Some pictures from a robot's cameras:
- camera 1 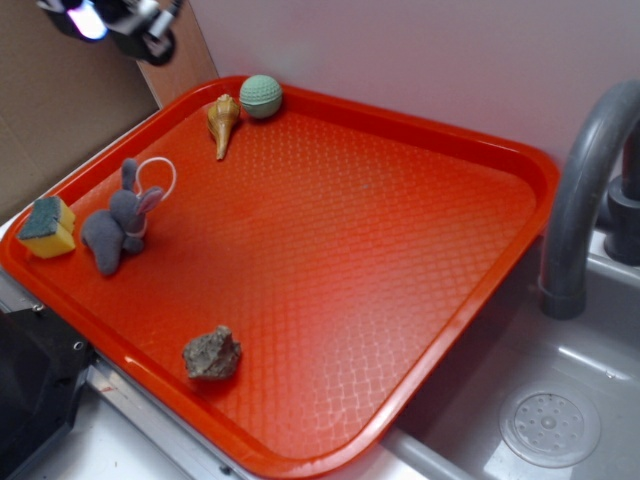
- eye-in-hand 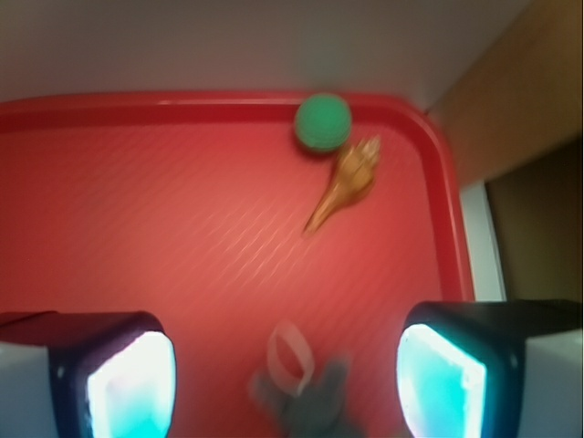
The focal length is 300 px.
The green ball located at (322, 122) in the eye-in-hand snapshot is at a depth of 8 in.
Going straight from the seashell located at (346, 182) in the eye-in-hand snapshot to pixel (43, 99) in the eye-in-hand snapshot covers 9 in.
